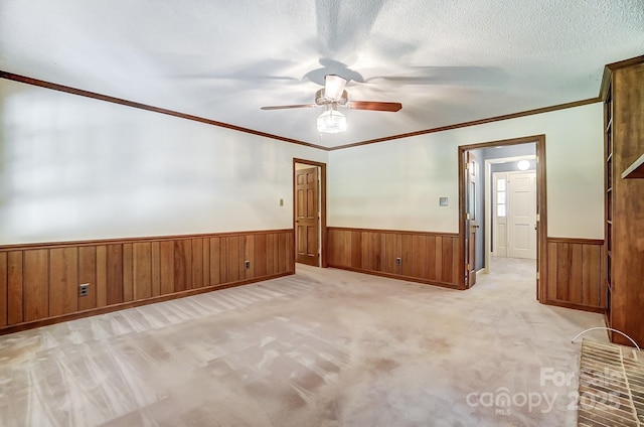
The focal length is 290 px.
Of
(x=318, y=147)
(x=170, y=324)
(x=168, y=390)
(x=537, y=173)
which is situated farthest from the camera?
(x=318, y=147)

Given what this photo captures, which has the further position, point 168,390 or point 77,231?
point 77,231

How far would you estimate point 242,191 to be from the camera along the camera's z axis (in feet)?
15.3

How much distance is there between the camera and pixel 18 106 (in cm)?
283

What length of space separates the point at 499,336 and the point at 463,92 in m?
2.48

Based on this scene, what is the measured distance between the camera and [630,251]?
251 cm

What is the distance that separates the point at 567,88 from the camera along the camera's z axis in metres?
3.05

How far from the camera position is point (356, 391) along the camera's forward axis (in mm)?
1889

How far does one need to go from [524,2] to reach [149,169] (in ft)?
13.0

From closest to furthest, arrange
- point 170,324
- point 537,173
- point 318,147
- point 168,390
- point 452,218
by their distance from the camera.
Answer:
point 168,390 → point 170,324 → point 537,173 → point 452,218 → point 318,147

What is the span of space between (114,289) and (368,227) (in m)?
3.92

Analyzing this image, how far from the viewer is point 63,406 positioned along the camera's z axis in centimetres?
176

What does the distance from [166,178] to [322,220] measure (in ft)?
10.2

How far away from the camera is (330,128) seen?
2729mm

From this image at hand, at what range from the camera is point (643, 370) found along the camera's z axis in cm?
212

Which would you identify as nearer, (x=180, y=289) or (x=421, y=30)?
(x=421, y=30)

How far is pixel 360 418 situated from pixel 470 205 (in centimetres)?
385

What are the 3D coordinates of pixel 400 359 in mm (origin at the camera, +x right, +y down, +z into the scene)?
(618, 1137, 2293)

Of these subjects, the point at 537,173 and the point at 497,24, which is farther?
the point at 537,173

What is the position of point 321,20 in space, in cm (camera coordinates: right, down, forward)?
(0, -130, 197)

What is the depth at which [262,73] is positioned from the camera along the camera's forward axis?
273cm

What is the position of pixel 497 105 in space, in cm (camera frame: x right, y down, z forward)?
(213, -131, 355)

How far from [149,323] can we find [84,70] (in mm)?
2506
